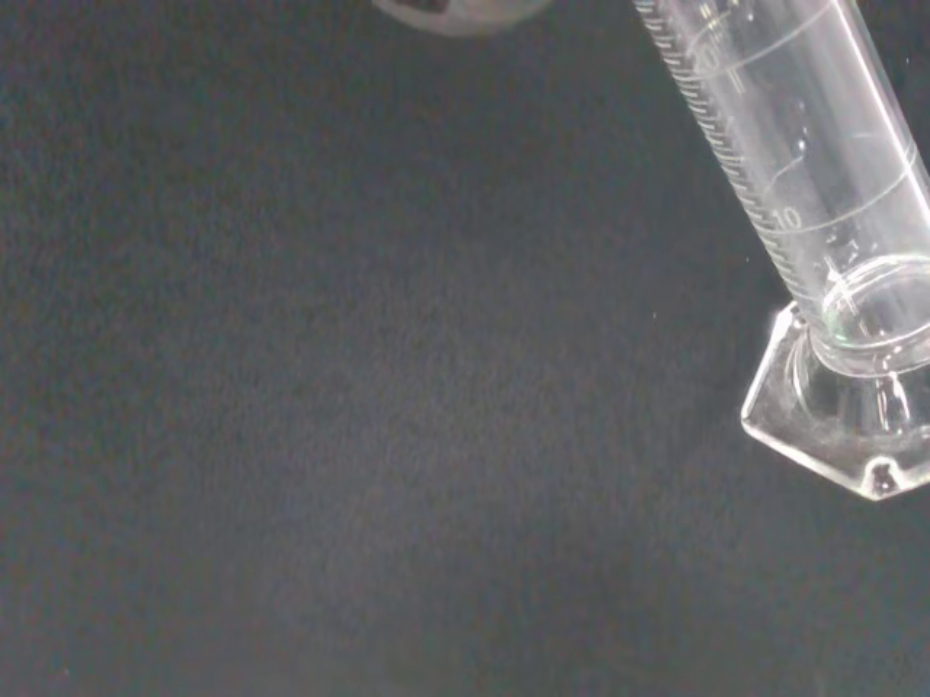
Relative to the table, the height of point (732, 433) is 0.0 centimeters.
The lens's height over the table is 29.6 centimeters.
